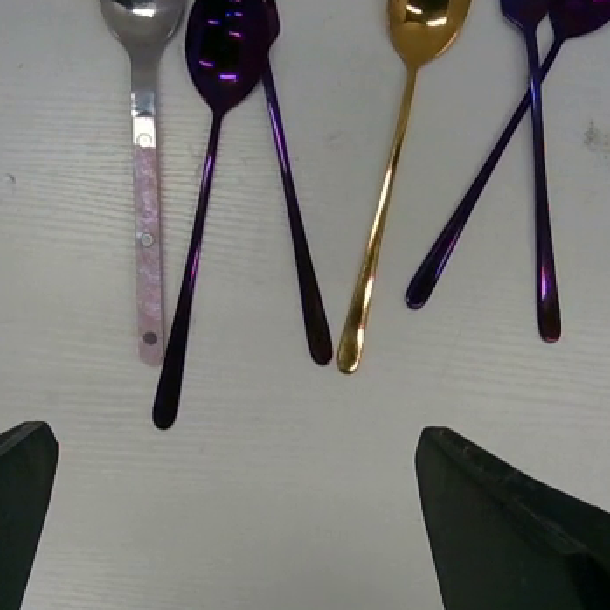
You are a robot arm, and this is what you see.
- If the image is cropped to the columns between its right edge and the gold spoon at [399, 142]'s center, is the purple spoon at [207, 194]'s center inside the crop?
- No
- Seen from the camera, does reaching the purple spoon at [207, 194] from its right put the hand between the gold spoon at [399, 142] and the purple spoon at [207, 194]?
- Yes
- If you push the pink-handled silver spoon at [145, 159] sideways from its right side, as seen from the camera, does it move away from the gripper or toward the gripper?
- Away from the gripper
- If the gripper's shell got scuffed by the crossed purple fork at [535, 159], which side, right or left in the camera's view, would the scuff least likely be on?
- Left
